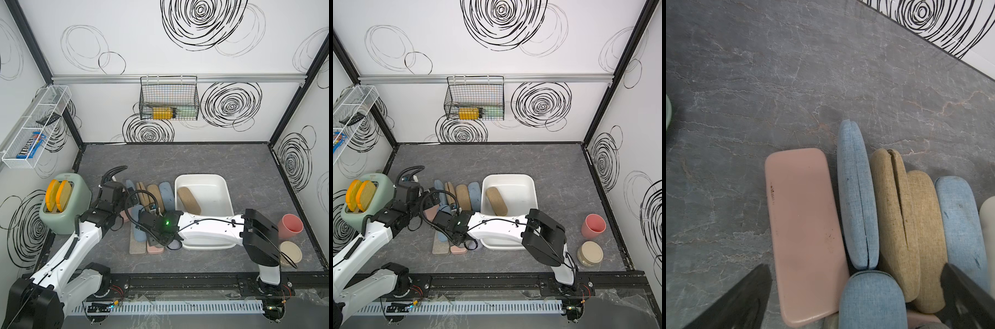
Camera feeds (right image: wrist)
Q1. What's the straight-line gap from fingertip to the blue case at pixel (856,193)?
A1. 9.7 centimeters.

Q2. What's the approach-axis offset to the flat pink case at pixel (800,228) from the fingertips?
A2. 8.0 centimeters.

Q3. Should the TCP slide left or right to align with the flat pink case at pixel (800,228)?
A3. Left.

